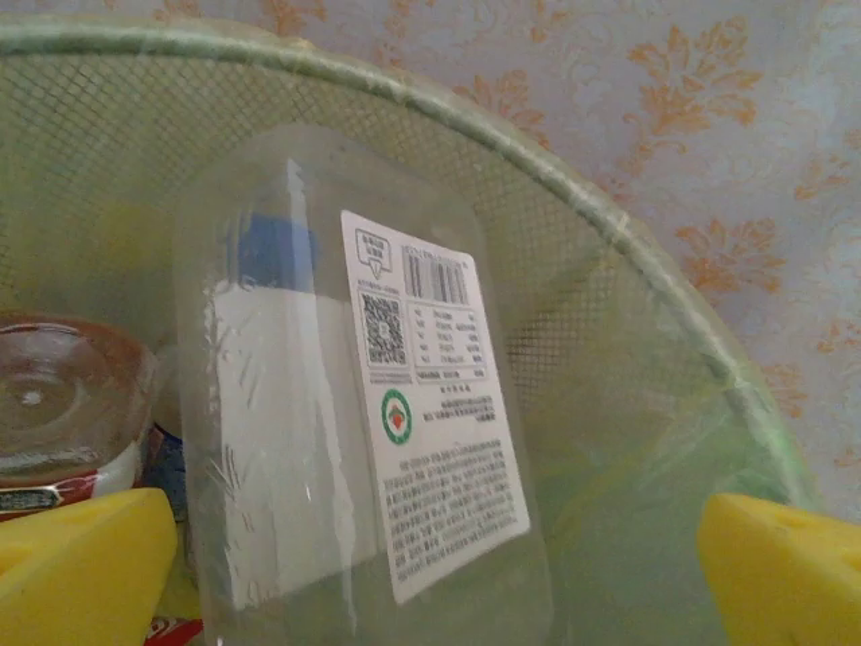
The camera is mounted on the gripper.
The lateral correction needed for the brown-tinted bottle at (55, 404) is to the left.
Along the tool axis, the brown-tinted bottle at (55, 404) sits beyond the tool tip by 63mm.
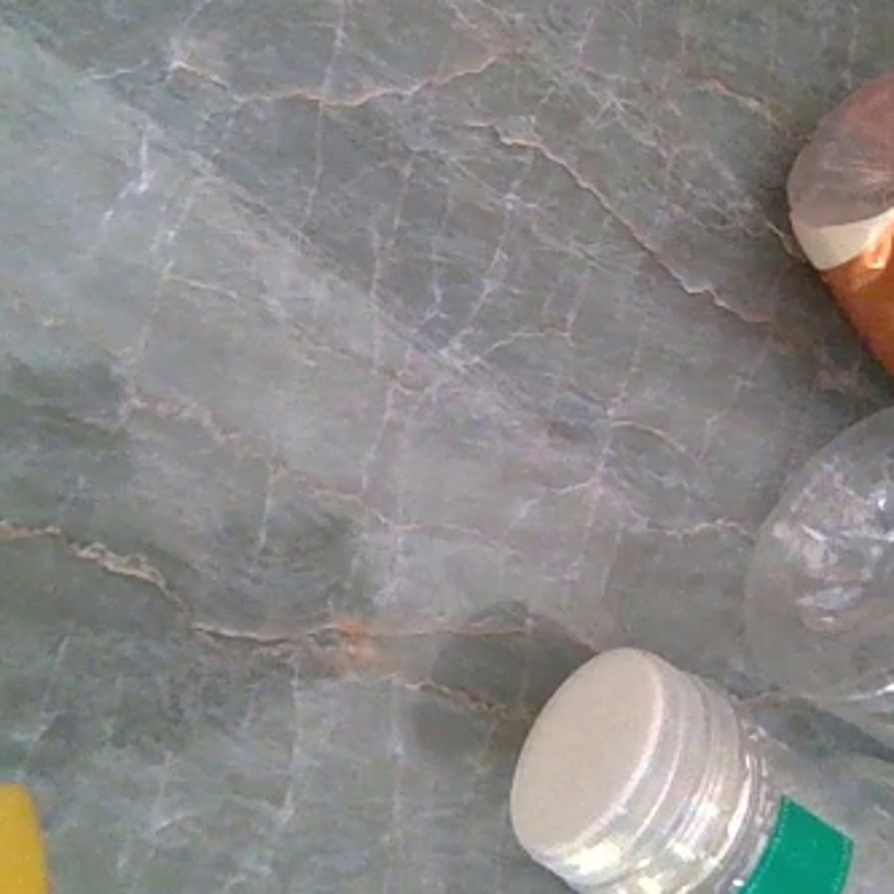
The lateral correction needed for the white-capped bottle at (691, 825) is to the right.
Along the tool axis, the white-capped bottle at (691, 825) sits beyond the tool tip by 56mm.
